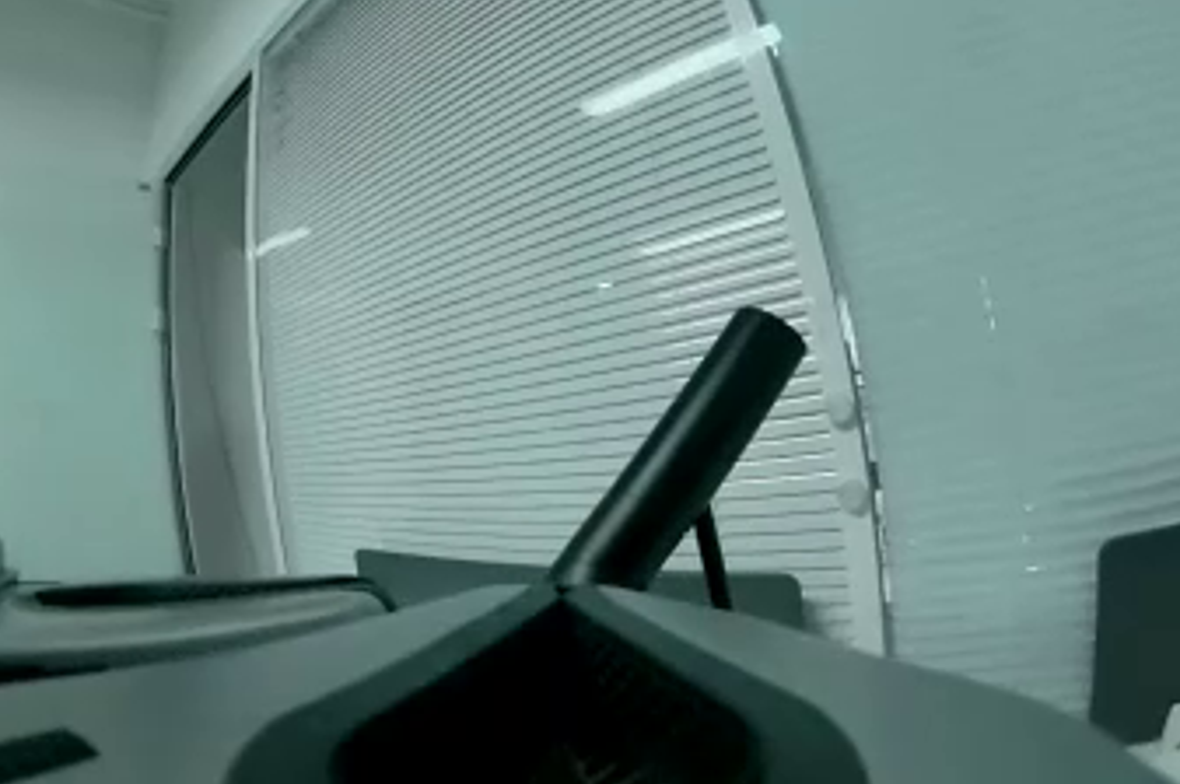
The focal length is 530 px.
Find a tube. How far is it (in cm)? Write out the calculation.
Position in the image: (677, 449)
Opposite edges: (648, 436), (719, 488)
Span in pixels = sqrt((719 - 648)^2 + (488 - 436)^2) = 88 px
Physical span ≈ 4.3 cm
Depth = focal length * physical span / span in pixels = 530 * 4.3 / 88 = 25.9 cm
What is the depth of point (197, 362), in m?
1.61
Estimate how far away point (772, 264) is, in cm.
58.9
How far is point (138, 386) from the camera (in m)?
1.66
